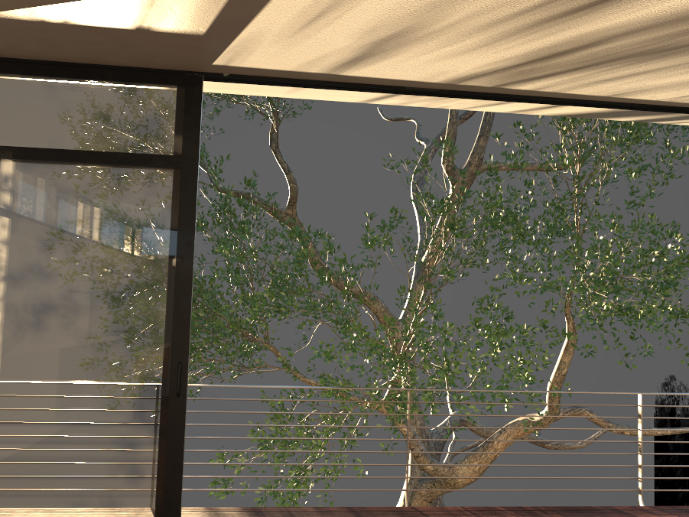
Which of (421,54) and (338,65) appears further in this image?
(338,65)

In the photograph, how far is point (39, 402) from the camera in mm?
3369

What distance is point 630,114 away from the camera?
4162mm

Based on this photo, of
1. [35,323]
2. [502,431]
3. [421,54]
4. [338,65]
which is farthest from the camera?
[502,431]

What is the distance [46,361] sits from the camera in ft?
11.1

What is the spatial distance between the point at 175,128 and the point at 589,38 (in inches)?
81.7

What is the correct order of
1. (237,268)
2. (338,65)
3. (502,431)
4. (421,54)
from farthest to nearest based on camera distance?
(502,431) > (237,268) > (338,65) > (421,54)

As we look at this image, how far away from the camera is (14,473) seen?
10.9 feet

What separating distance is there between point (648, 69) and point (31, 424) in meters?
3.31

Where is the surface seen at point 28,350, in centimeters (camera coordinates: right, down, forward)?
(-155, 45, 338)

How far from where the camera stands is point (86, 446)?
3368mm

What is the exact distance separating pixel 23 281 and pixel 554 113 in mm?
3278

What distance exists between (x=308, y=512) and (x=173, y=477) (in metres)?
1.20

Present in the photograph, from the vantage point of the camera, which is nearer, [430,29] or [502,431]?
[430,29]

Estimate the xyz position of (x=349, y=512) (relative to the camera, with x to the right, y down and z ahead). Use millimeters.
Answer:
(29, 1609, 4282)

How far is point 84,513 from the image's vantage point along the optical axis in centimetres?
334

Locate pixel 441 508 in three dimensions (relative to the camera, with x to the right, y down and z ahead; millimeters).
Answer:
(637, 1641, 4420)

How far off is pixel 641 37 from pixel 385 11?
0.94m

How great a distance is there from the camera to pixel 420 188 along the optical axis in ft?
47.7

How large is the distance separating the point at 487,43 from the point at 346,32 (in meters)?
0.55

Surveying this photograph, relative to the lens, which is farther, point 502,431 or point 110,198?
point 502,431

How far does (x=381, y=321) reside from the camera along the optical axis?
12.7 meters

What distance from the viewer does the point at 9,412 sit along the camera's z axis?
11.0 feet
